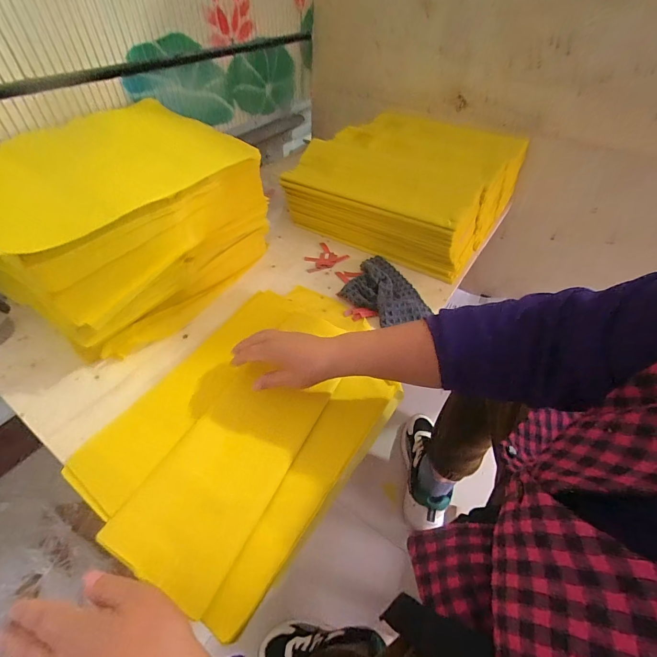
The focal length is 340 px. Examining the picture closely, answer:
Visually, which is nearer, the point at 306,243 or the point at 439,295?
the point at 439,295

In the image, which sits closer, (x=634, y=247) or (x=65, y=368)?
(x=65, y=368)

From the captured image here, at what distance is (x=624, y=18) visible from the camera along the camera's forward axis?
0.670 m

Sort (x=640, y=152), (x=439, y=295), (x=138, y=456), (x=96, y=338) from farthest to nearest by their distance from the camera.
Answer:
(x=640, y=152) → (x=439, y=295) → (x=96, y=338) → (x=138, y=456)

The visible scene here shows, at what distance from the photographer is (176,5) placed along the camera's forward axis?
0.614 metres

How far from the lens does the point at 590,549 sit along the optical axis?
0.185 meters

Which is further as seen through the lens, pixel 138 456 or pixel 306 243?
pixel 306 243

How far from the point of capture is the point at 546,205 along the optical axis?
2.730 ft

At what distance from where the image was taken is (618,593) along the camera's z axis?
171mm

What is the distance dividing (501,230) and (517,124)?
9.68 inches

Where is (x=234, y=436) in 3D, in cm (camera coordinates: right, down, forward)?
(-11.1, 12.8, 40.2)

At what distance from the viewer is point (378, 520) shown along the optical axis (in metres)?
0.739

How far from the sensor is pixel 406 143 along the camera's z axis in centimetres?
75.1

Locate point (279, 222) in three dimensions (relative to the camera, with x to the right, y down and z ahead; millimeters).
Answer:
(-109, -236, 756)

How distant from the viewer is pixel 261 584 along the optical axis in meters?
0.327

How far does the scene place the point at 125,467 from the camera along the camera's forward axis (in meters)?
0.387

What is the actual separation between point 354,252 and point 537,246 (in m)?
0.533

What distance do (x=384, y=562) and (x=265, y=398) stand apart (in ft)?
1.644

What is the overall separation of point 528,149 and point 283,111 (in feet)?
2.184

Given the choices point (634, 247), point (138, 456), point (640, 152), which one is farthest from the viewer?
point (634, 247)

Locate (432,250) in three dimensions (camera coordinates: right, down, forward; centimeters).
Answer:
(18.7, -14.0, 61.0)

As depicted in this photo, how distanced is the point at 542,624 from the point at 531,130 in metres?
0.922

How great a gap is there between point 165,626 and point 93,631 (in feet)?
0.155
